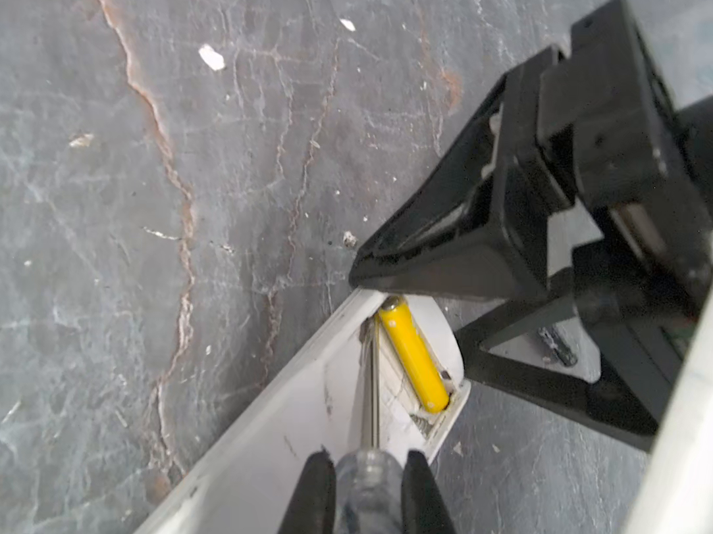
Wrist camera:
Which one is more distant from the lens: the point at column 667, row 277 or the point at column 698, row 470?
The point at column 667, row 277
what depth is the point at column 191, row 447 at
130 millimeters
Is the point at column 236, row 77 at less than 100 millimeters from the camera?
No
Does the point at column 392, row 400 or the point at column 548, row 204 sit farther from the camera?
The point at column 392, row 400
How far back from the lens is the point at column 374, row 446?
104 millimeters
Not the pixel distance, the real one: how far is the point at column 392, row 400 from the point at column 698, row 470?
97 millimeters
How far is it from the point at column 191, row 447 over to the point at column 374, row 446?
57 millimeters
